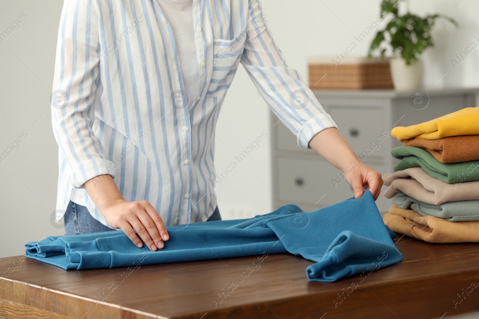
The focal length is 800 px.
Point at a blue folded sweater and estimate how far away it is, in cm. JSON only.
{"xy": [255, 236], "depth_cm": 148.7}
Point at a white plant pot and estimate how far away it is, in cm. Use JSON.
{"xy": [406, 74], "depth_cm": 287.0}
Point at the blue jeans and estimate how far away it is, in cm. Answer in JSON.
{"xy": [91, 224], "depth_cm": 170.8}
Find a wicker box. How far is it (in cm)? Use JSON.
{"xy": [349, 73], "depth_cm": 291.1}
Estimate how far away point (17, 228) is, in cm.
298.9
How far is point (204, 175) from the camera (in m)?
1.795
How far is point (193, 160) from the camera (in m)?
1.774
